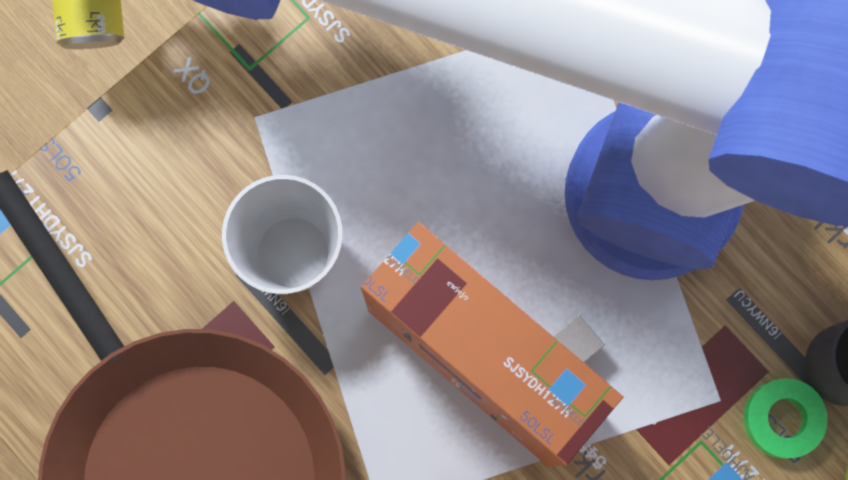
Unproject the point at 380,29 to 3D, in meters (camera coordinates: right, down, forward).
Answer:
(-0.037, -0.178, 1.267)

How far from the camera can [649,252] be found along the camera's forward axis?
1.167 m

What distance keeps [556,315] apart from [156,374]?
33.0 cm

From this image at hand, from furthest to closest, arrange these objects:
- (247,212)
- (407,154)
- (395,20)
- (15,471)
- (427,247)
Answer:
(15,471), (407,154), (247,212), (427,247), (395,20)

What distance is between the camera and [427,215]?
4.074 ft

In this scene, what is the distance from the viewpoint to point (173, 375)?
121.7 cm

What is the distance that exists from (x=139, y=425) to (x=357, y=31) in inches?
14.75

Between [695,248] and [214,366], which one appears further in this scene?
[214,366]

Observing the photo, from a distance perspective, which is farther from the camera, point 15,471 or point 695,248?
point 15,471

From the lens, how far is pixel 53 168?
124.8 centimetres

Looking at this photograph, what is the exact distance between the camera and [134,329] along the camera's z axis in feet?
4.026

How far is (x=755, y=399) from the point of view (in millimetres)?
1200

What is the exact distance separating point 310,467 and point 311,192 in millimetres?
226

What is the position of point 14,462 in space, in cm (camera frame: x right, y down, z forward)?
(-49.6, 26.9, 180.9)

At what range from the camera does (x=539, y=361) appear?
106.1 cm

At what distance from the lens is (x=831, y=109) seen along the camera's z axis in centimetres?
80.0

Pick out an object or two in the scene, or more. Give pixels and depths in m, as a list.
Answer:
- block [580,339]: 1.194 m

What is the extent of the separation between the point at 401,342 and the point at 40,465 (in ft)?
0.988
